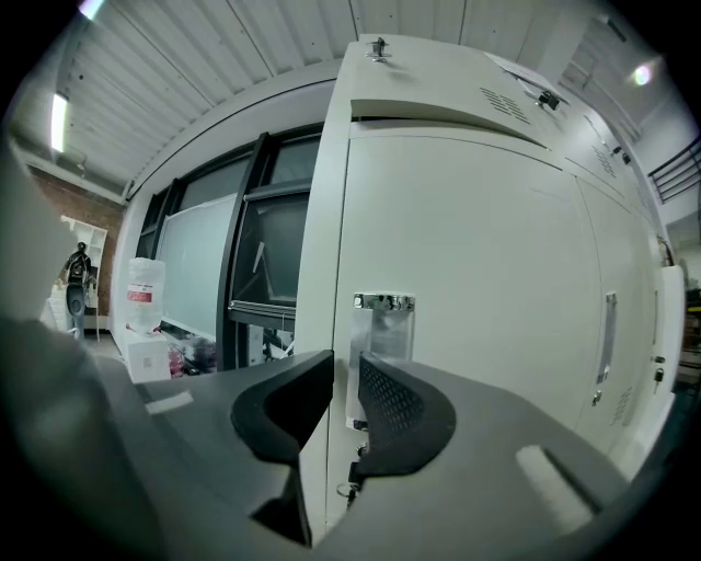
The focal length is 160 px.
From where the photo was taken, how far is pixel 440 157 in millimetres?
116

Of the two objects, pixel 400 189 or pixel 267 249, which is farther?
pixel 267 249

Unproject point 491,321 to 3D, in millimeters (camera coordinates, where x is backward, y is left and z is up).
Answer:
(-94, -99, -32)

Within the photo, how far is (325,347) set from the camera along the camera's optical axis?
0.112 meters

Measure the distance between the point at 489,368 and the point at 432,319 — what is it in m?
0.060

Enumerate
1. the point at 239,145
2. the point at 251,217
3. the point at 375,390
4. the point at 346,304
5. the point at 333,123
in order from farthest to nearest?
the point at 239,145
the point at 251,217
the point at 333,123
the point at 346,304
the point at 375,390

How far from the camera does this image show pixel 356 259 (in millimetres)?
117

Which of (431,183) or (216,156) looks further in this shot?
(216,156)

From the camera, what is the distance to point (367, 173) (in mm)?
126

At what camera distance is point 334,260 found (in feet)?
0.393

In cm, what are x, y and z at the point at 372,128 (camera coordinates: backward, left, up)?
(-13.3, -2.3, 14.9)

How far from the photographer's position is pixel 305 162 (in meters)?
1.167

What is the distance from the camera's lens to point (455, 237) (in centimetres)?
10.7

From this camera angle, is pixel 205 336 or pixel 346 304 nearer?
pixel 346 304

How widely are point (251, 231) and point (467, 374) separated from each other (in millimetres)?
1345

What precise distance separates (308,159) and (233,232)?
0.818 m

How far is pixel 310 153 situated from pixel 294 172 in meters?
0.211

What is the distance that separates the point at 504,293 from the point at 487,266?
23mm

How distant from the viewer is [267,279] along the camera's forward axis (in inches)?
45.76

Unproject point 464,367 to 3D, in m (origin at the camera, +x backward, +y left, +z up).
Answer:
(-0.093, -0.080, -0.063)

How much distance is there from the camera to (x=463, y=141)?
4.51 inches

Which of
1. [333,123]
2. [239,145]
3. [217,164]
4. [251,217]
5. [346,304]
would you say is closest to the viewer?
[346,304]

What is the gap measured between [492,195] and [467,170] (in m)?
0.030
